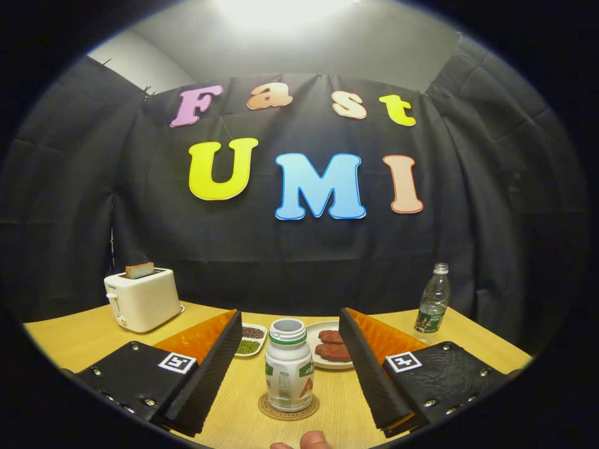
Question: how far is the point at column 135, row 197 from the toaster at column 141, row 299 in real life
I need it in cm.
Answer: about 72.0 cm

Question: Is the toaster at column 141, row 299 out past 17 cm from the camera? Yes or no?
Answer: yes

Question: The point at column 380, row 304 from the point at column 300, row 111, distance (cm)?
Answer: about 104.2 cm

Question: How far does the camera sit from the point at column 135, row 197 (cm)?
Answer: about 79.1 cm

Question: How far does the point at column 300, row 111 lie from the point of view of this shot (cm)?
Answer: about 82.8 cm

Question: what is distance of the point at column 380, row 120 to the camera
I need it in cm.
Answer: about 83.3 cm

Question: Estimate the extra distance from the camera to the point at column 380, row 304 compared with the point at column 321, row 375. I need it in cm.
Answer: about 46.6 cm

